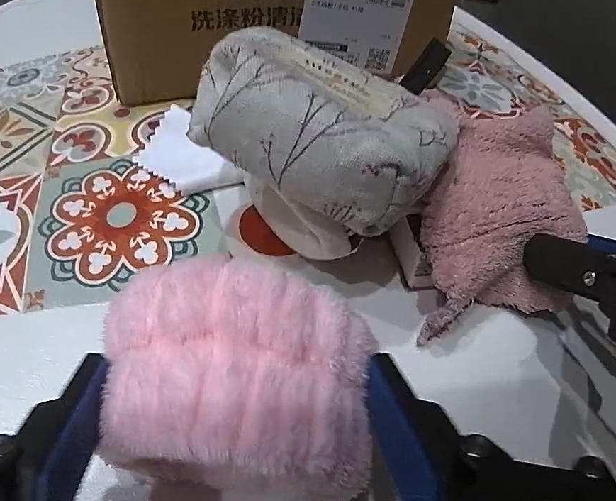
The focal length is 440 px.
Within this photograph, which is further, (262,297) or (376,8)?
(376,8)

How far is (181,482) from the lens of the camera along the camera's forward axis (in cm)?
12.1

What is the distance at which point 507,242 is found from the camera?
0.524 feet

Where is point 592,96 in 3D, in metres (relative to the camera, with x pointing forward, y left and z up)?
(0.398, -0.334, 0.170)

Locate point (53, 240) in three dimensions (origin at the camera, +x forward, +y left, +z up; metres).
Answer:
(0.178, 0.118, 0.004)

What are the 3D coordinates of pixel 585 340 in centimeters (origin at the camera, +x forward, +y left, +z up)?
(17.4, -13.4, -4.2)

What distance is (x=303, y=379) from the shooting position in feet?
0.33

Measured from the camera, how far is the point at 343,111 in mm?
128

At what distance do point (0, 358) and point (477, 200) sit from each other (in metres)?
0.20

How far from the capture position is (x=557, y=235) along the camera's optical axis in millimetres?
167

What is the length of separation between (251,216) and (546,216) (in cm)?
13.4

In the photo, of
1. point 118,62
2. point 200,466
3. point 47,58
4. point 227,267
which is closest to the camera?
point 200,466

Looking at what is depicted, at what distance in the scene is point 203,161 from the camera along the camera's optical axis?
213 millimetres

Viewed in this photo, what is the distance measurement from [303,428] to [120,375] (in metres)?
0.05

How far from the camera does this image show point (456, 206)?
0.16 m

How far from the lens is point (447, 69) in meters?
0.35

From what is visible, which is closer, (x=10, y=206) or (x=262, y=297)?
(x=262, y=297)

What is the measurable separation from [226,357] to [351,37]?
23.9cm

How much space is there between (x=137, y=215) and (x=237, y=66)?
9.6cm

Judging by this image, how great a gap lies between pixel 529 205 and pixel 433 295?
0.06m

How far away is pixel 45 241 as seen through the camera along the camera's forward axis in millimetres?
177

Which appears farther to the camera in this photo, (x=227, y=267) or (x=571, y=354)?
(x=571, y=354)

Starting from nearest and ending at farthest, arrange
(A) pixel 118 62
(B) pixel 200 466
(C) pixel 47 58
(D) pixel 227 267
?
(B) pixel 200 466 → (D) pixel 227 267 → (A) pixel 118 62 → (C) pixel 47 58
